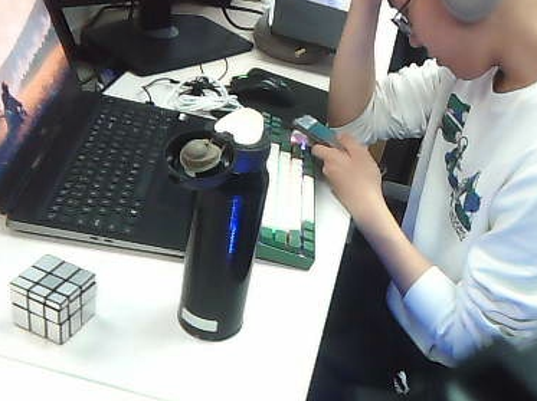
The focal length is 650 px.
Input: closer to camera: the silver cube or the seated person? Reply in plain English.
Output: In this photo, of the silver cube and the seated person, the one closer to the camera is the silver cube.
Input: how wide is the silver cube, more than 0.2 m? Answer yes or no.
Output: no
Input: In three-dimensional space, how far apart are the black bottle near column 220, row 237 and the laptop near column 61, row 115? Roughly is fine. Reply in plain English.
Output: The laptop lies at a distance from the black bottle of about 0.48 m.
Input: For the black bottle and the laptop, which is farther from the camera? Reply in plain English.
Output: Comparing the black bottle with the laptop, the object at greater depth is the laptop.
